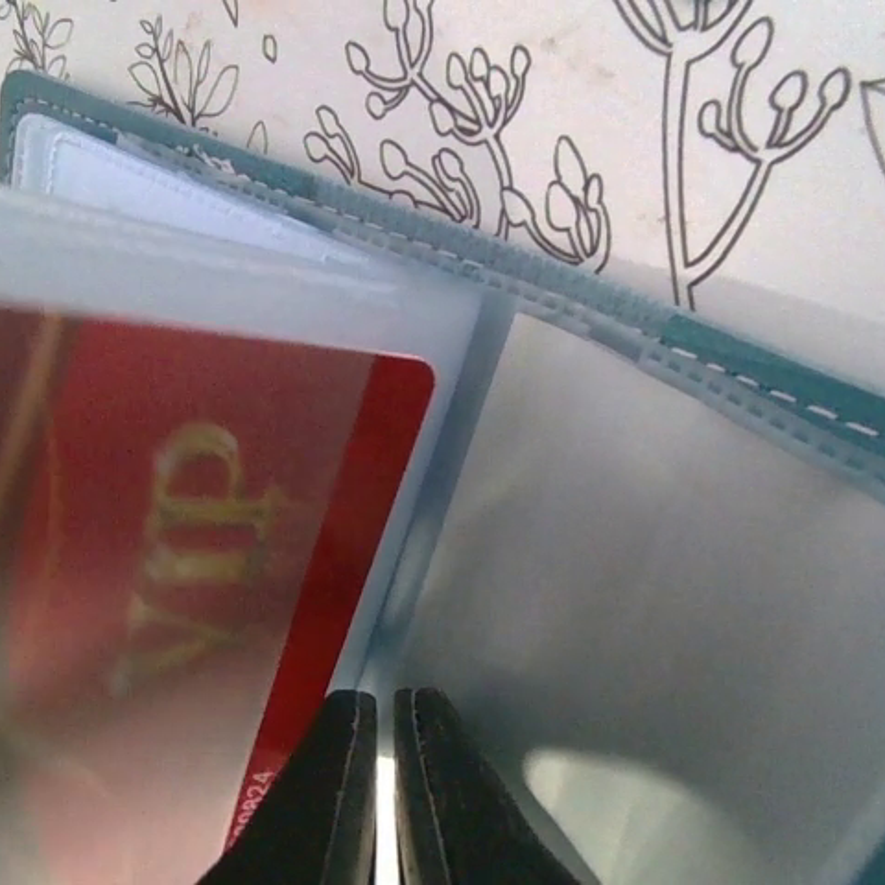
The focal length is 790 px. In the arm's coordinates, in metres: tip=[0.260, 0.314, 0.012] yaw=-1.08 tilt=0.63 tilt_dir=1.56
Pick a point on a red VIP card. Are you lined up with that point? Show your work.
Red VIP card: pixel (54, 507)
Where the gripper would land if lowered straight down: (405, 724)
Offset right in the picture ≈ -0.010 m
Offset up in the picture ≈ 0.035 m
Picture right, in the arm's axes = (cos(yaw), sin(yaw)) = (cos(-1.08), sin(-1.08)) = (0.471, -0.882)
Picture up, in the arm's axes = (-sin(yaw), cos(yaw)) = (0.882, 0.471)
Move = offset right × picture right + offset up × picture up = -0.010 × (0.471, -0.882) + 0.035 × (0.882, 0.471) = (0.026, 0.025) m
Goal = tip + move = (0.260, 0.314) + (0.026, 0.025) = (0.286, 0.339) m
Length of the move = √(0.026² + 0.025²) = 0.036 m
Lined up (within 0.02 m)? 0.036 ≥ 0.02, so no
